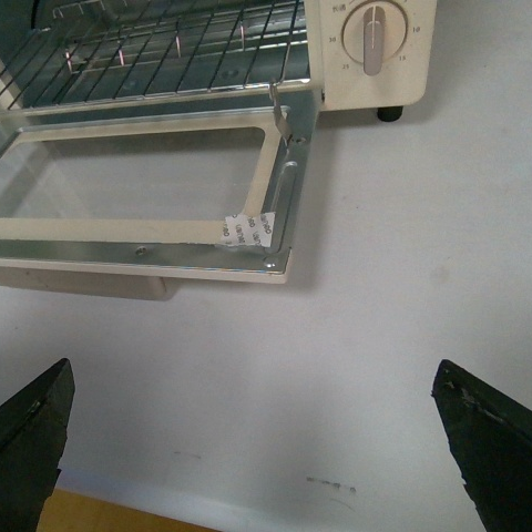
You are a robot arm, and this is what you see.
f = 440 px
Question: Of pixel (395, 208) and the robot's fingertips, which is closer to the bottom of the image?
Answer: The robot's fingertips.

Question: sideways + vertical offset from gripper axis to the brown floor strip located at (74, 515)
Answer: Left 7.2 centimetres and down 13.6 centimetres.

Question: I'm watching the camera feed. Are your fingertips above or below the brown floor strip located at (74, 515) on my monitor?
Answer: Above.

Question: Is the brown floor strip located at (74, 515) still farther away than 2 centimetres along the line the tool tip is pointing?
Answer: Yes.

